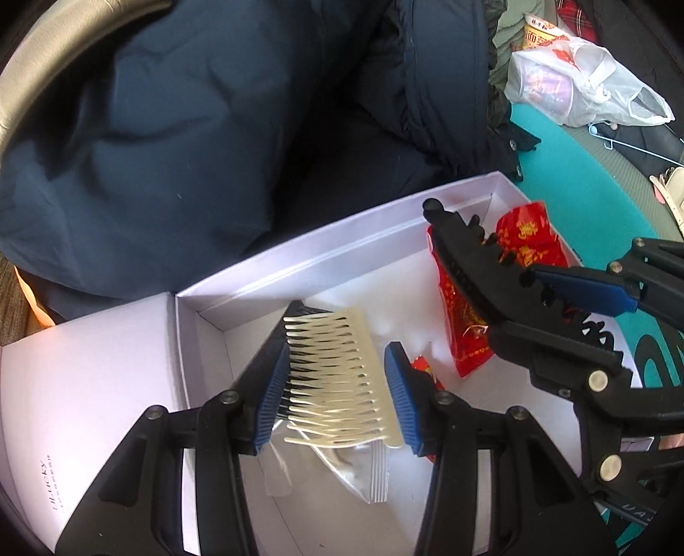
Please compute the straight-line distance between pixel (145, 192) and the cream hair comb at pixel (338, 377). I need it in cm. (Use "n/a" if it's out of view.)
=> approximately 12.2 centimeters
How far apart are pixel (508, 405) and pixel (339, 173) in real space, point to point in cm?
=> approximately 19.0 centimeters
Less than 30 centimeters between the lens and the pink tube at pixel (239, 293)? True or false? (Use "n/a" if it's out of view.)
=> n/a
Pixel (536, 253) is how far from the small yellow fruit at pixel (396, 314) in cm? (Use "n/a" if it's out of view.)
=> n/a
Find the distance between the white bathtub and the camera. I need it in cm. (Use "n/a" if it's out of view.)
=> n/a
